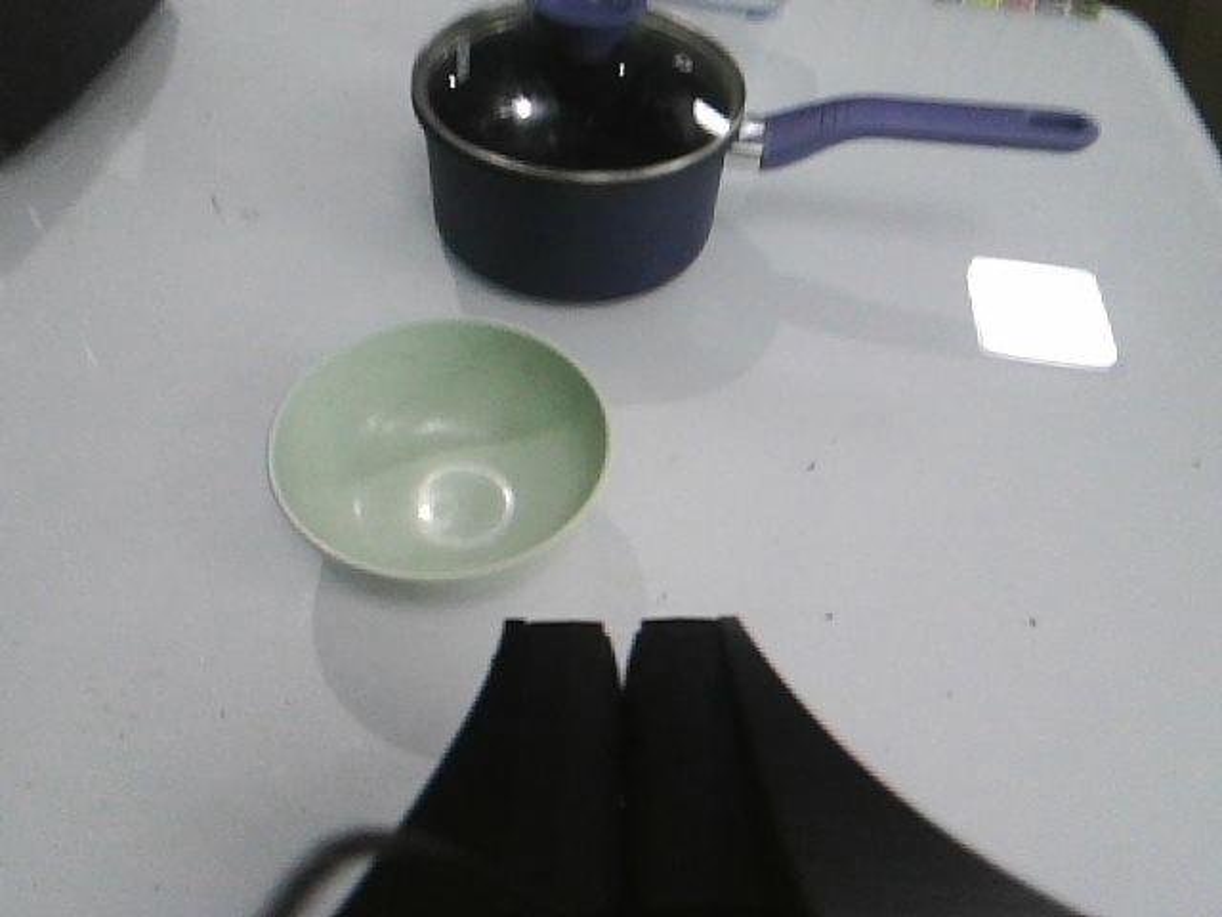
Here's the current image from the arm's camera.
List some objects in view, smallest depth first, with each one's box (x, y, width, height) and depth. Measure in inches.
1. black object: [338, 621, 284, 296], 3.1 in
2. green bowl: [267, 319, 342, 262], 17.5 in
3. dark blue saucepan: [412, 0, 686, 300], 19.5 in
4. white square paper: [968, 256, 151, 113], 20.8 in

